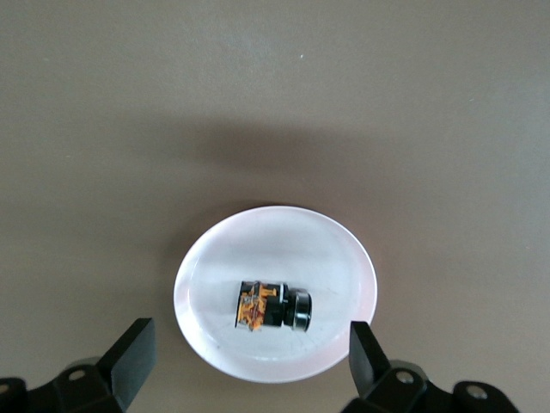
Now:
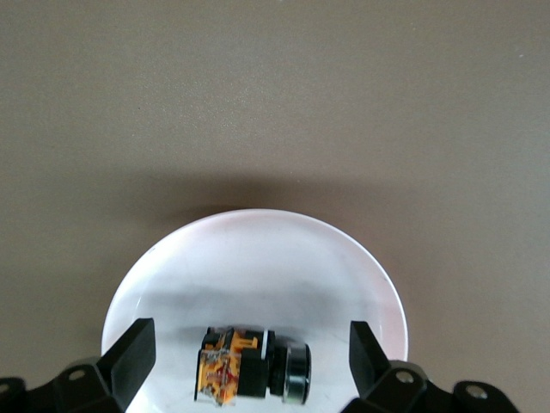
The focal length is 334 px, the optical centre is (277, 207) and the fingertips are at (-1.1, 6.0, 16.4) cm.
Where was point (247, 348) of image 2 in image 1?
[269, 295]
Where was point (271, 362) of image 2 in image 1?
[285, 305]
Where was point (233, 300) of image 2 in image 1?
[259, 263]
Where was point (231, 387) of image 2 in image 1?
[259, 319]
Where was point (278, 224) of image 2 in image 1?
[292, 214]
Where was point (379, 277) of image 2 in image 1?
[360, 251]
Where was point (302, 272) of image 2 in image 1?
[308, 246]
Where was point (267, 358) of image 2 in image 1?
[283, 302]
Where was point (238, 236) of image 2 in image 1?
[265, 221]
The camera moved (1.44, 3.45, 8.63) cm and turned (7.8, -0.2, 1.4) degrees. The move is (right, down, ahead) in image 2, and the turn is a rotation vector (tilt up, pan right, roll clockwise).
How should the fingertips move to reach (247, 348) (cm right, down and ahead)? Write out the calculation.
In image 1: (269, 295)
Lens distortion: small
Without the rotation = (269, 295) rotated by (-7.8, 0.2, -1.4) degrees = (273, 346)
Disparity in x = 273 - 247 = 26 px
Pixels from centre = 273 - 277 = -4 px
Depth = (focal length · move right - pixels from centre · move ahead) / disparity = (334 · 1.44 - (-4) · 8.63) / 26 = (480.96 - (-34.52)) / 26 = 515.48 / 26 = 19.8 cm
Right of the camera = (x - centre x) · depth / focal length = (247 - 277) · 19.8 / 334 = -1.8 cm
Down from the camera = (y - centre y) · depth / focal length = (348 - 207) · 19.8 / 334 = 8.4 cm
Offset = (right, down, depth) - fingertips = (-1.8, 8.4, 19.8) - (-1.1, 6.0, 16.4) = (-0.7, 2.4, 3.4) cm
Between the fingers? no
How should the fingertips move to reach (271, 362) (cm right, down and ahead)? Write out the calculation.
In image 1: (285, 305)
Lens distortion: small
Without the rotation = (285, 305) rotated by (-7.8, 0.2, -1.4) degrees = (290, 357)
Disparity in x = 290 - 271 = 19 px
Pixels from centre = 290 - 277 = 13 px
Depth = (focal length · move right - pixels from centre · move ahead) / disparity = (334 · 1.44 - 13 · 8.63) / 19 = (480.96 - 112.19) / 19 = 368.77 / 19 = 19.4 cm
Right of the camera = (x - centre x) · depth / focal length = (271 - 277) · 19.4 / 334 = -0.3 cm
Down from the camera = (y - centre y) · depth / focal length = (362 - 207) · 19.4 / 334 = 9.0 cm
Offset = (right, down, depth) - fingertips = (-0.3, 9.0, 19.4) - (-1.1, 6.0, 16.4) = (0.8, 3.0, 3.0) cm
Between the fingers? no
